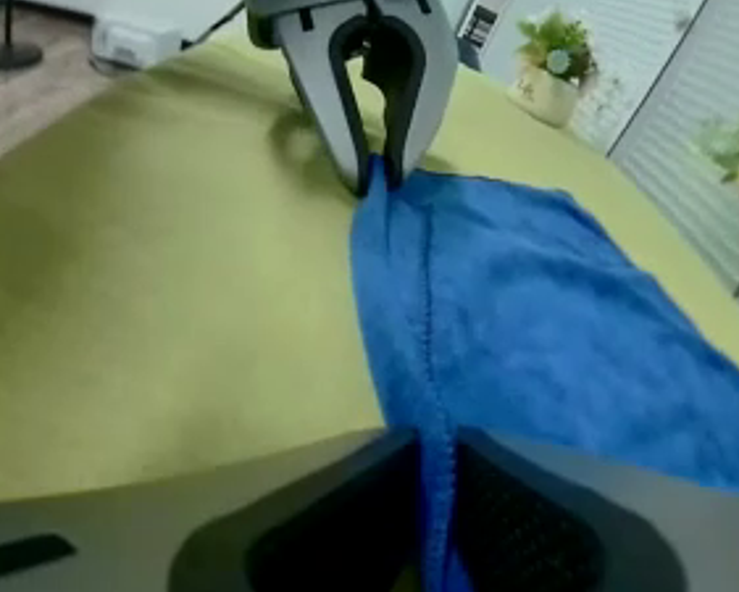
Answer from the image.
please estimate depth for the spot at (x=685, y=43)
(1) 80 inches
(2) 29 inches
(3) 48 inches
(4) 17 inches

(4)

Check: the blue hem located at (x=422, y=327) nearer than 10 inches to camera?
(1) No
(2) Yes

(2)

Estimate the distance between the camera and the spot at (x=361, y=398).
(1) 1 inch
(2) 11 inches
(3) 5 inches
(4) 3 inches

(3)

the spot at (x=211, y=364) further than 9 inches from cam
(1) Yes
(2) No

(2)

